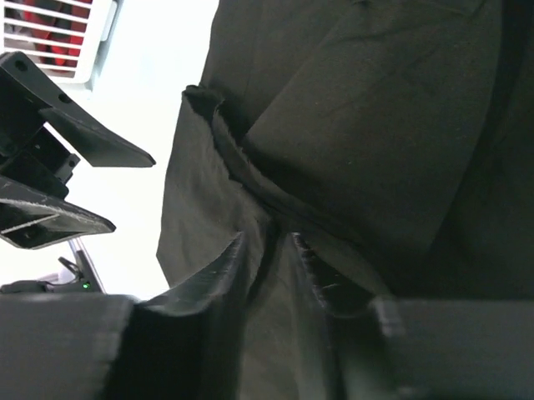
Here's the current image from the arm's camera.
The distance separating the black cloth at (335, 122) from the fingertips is 71mm.
